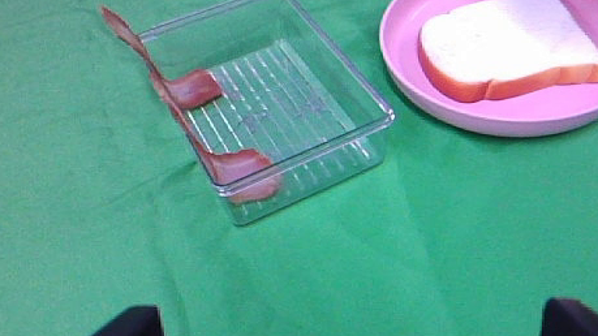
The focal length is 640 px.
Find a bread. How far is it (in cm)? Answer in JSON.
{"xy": [515, 44], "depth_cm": 51.4}
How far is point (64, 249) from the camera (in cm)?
44.2
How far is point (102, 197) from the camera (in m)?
0.471
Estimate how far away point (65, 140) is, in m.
0.511
